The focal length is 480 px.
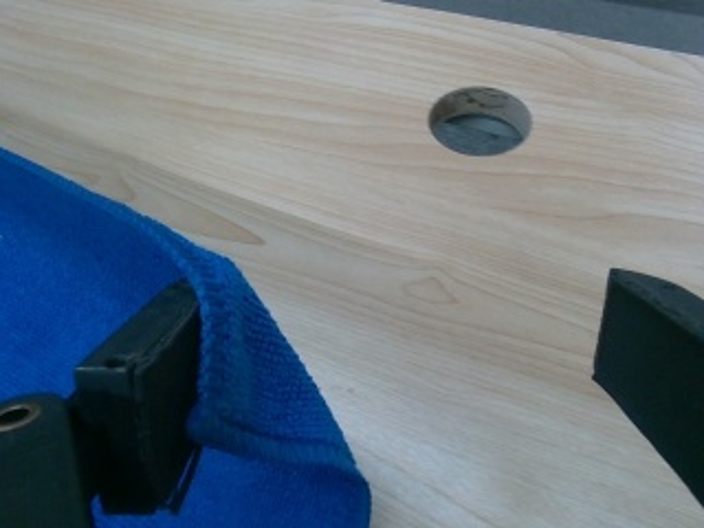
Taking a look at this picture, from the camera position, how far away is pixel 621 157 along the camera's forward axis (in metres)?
0.208

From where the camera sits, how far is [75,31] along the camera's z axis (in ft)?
1.034

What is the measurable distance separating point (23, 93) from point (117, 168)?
10.0cm

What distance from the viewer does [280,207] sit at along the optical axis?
0.706 feet

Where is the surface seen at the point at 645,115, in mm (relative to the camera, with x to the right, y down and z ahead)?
(141, -71, 221)

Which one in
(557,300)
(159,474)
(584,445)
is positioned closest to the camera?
(159,474)

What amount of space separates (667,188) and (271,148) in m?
0.180

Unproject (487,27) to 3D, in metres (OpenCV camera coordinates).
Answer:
(0.078, -0.137, 0.271)

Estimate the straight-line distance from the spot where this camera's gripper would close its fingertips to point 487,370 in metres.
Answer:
0.069

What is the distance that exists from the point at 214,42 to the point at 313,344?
21.1 centimetres

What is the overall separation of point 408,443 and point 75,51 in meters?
0.306

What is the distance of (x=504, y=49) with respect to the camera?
25.9 centimetres

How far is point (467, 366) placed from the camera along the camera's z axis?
166mm

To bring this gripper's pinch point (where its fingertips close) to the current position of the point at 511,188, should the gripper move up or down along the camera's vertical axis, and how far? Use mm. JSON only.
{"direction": "up", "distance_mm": 40}

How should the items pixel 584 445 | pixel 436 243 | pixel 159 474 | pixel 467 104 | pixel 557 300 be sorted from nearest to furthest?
pixel 159 474
pixel 584 445
pixel 557 300
pixel 436 243
pixel 467 104

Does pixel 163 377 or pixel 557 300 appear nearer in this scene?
pixel 163 377

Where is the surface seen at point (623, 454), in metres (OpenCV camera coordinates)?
(0.085, 0.060, 0.145)

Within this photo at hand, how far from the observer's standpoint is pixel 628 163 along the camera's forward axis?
206 mm

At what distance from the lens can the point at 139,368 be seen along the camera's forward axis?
2.53 inches

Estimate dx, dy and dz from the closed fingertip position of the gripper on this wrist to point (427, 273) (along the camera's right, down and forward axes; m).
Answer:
(0.016, -0.003, 0.076)

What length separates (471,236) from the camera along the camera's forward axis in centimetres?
19.5

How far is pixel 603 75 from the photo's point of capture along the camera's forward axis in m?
0.238

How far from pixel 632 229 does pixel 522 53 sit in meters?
0.123

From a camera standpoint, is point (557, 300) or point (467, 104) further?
point (467, 104)

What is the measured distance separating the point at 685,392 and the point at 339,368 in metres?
0.115

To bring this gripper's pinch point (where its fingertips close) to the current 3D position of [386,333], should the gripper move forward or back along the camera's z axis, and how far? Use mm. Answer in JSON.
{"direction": "forward", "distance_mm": 65}

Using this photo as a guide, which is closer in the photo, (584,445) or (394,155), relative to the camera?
(584,445)
